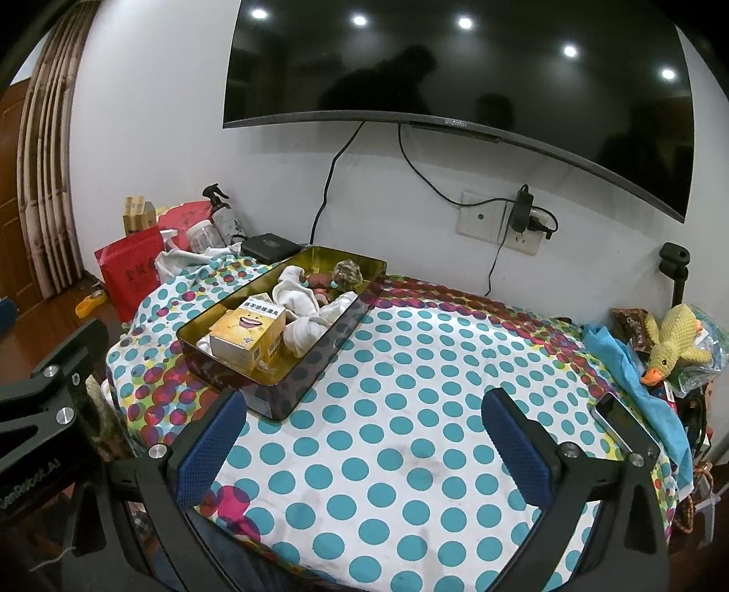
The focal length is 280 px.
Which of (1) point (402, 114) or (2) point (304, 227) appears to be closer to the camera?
(1) point (402, 114)

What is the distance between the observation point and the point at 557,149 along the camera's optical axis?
292mm

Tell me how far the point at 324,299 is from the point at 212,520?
0.338m

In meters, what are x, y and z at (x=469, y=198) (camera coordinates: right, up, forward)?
(0.195, 0.206, 0.464)

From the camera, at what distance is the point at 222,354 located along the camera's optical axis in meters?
0.260

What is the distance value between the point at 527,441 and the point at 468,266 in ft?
1.651

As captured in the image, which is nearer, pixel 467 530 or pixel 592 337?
pixel 467 530

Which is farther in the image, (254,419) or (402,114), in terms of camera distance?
(402,114)

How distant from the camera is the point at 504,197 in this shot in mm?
441

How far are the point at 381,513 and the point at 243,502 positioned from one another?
4.54 inches

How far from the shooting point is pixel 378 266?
1.643ft

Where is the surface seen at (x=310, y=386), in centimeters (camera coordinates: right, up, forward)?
(-5.9, -8.6, 30.1)

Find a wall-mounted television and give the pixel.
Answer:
(456, 59)

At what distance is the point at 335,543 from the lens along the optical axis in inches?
6.28

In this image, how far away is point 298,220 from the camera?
0.617 m

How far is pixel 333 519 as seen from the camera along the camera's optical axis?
0.586 feet

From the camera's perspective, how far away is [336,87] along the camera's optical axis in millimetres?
359

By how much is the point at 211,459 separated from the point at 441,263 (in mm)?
539

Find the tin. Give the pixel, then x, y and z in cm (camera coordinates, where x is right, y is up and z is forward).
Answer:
[319,364], at (-5.0, -6.3, 31.0)
